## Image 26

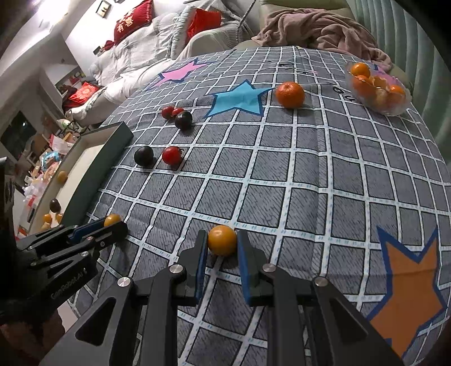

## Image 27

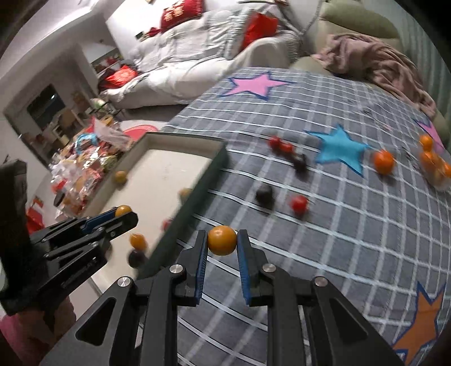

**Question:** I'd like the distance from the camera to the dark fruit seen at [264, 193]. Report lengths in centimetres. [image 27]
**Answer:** 20.5 centimeters

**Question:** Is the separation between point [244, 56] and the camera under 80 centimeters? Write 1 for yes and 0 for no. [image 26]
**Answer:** 1

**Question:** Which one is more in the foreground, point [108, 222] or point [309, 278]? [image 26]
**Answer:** Point [309, 278]

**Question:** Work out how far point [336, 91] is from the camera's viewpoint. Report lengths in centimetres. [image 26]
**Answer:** 19.8 centimeters

